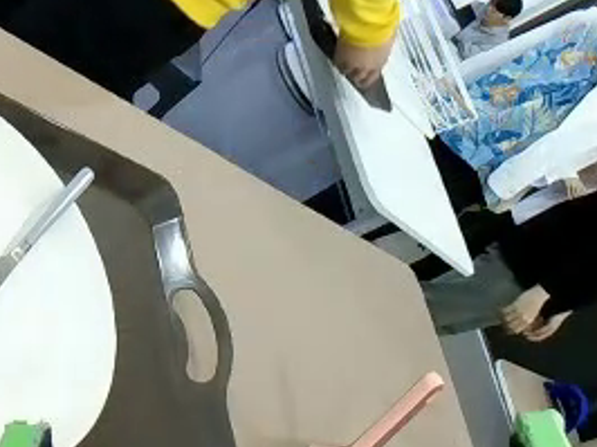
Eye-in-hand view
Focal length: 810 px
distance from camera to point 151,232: 69.6 centimeters
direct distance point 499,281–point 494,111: 48.0 centimeters
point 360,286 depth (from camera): 110.5 centimeters
